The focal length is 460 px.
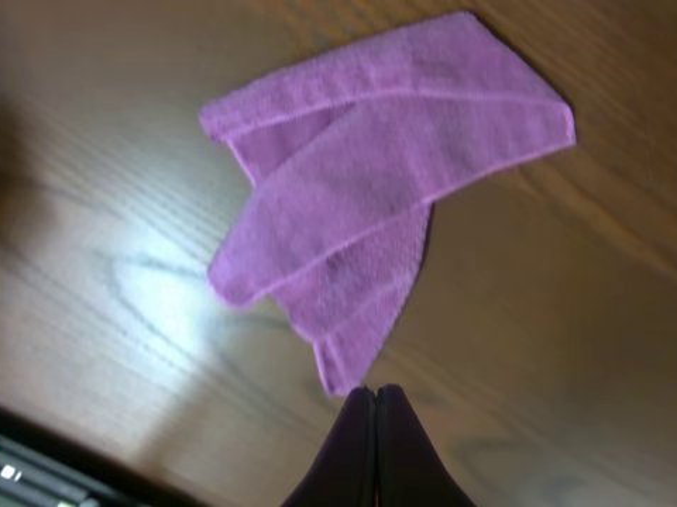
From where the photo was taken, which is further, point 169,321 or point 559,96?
point 169,321

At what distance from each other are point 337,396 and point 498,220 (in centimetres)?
19.5

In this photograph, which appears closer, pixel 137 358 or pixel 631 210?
pixel 631 210

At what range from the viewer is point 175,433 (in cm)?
40.4

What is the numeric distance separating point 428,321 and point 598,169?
6.84 inches

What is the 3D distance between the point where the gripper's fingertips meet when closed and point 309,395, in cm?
30.6

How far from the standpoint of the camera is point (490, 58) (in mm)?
294

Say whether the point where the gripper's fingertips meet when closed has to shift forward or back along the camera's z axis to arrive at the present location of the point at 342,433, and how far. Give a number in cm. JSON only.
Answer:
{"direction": "back", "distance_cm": 2.3}

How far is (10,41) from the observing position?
331 millimetres

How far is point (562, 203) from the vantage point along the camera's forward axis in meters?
0.335

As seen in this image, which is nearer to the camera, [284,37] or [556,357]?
[284,37]

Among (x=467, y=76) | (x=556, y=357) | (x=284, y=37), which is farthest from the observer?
(x=556, y=357)

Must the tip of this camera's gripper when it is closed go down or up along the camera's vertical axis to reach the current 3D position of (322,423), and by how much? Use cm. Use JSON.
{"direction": "down", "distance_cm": 11.1}

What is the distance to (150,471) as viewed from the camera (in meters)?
0.415

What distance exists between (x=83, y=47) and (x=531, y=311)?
1.260 feet

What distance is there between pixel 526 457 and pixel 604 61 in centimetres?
32.7

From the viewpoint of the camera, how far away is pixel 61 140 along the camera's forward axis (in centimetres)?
34.6

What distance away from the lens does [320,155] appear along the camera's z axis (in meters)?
0.314

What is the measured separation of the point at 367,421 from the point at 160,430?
38.5 centimetres

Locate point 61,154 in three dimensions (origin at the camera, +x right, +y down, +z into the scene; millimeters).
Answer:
(-203, -73, 348)

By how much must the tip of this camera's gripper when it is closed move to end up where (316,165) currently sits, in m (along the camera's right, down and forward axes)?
(-0.021, -0.095, 0.219)

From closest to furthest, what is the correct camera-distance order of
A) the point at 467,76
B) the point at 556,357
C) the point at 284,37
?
the point at 467,76, the point at 284,37, the point at 556,357

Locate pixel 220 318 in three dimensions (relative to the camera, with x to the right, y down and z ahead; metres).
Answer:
(-0.094, 0.053, 0.375)

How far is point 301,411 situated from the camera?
39.2 centimetres

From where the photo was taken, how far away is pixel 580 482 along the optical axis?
0.394 meters

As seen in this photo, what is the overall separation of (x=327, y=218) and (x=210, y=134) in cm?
10.4

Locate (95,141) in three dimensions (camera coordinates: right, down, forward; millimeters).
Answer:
(-177, -82, 345)
